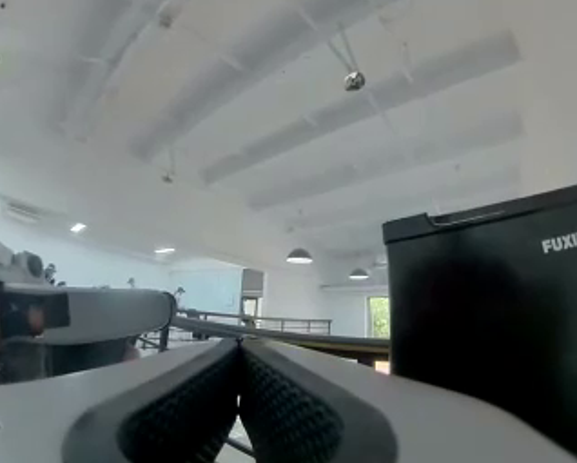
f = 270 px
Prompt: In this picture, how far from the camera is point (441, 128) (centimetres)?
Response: About 379.8 centimetres

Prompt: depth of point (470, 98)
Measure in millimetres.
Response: About 3196 millimetres

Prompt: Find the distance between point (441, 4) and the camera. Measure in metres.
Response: About 2.033 metres

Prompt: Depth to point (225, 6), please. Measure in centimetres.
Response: About 204.1 centimetres

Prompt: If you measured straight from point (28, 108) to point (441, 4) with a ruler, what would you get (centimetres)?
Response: About 559.3 centimetres

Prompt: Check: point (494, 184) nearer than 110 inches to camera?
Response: No

